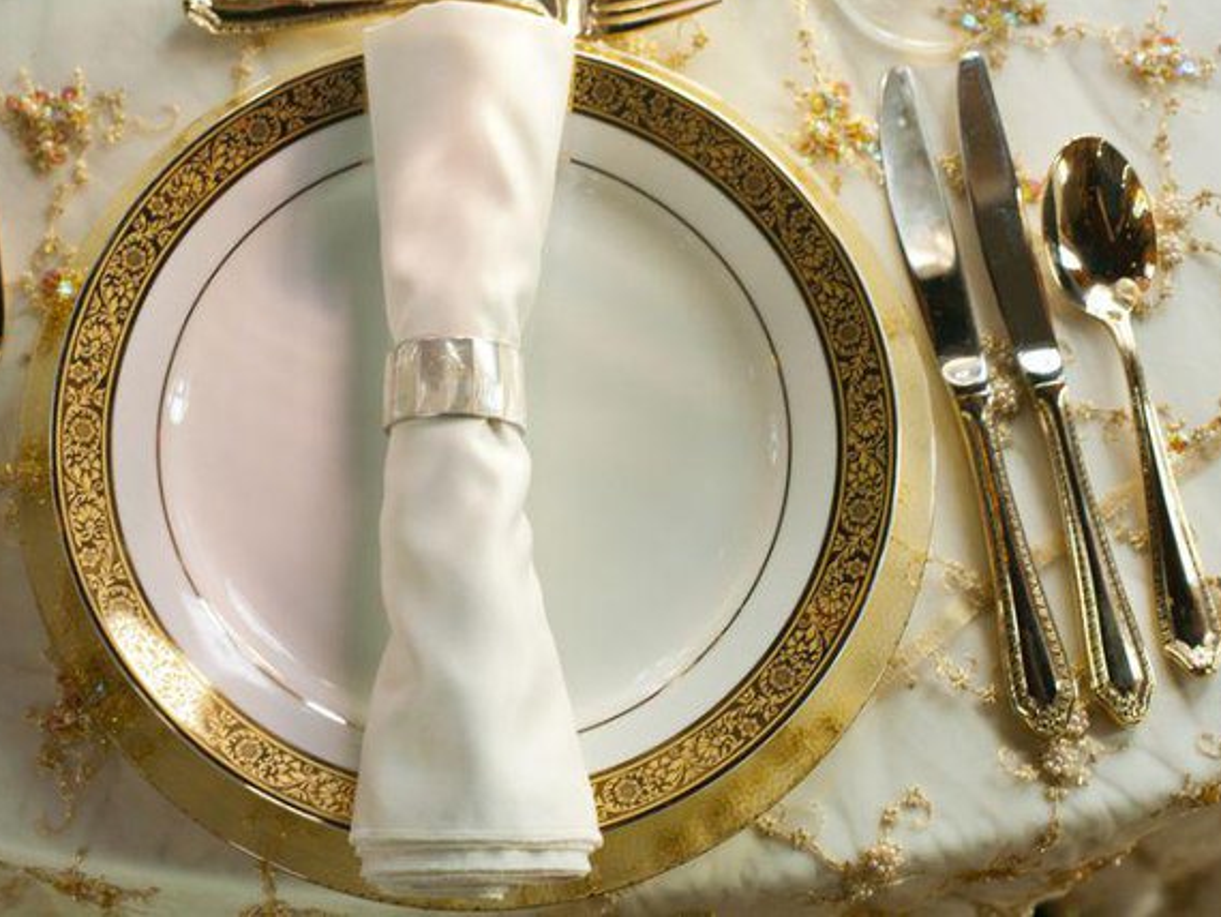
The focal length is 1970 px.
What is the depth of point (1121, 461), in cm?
70.5
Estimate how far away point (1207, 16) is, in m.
0.77
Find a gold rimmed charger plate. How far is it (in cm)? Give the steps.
Location: (628, 791)
Opposite edges: (24, 521), (930, 495)
Span in the image = sqrt((930 - 24)^2 + (521 - 495)^2) = 906 px
Actual span: about 30.0 cm
Distance from the camera = focal length * actual span / span in the image = 1970 * 30.0 / 906 = 65.2 cm
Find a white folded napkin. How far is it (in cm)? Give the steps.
Location: (465, 478)
Opposite edges: (459, 3), (472, 896)
Span in the image = sqrt((472 - 459)^2 + (896 - 3)^2) = 893 px
Actual span: about 28.5 cm
Distance from the camera = focal length * actual span / span in the image = 1970 * 28.5 / 893 = 62.9 cm
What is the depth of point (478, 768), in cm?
60.2
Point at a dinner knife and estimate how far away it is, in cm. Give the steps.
Location: (1048, 388)
Opposite edges: (965, 61), (1132, 723)
Span in the image = sqrt((1132 - 965)^2 + (723 - 61)^2) = 683 px
Actual span: about 24.3 cm
Distance from the camera = focal length * actual span / span in the image = 1970 * 24.3 / 683 = 70.1 cm
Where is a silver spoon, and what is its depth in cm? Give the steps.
Location: (1110, 292)
Opposite edges: (1080, 138), (1200, 673)
Span in the image = sqrt((1200 - 1080)^2 + (673 - 138)^2) = 548 px
Actual span: about 20.1 cm
Distance from the camera = focal length * actual span / span in the image = 1970 * 20.1 / 548 = 72.3 cm
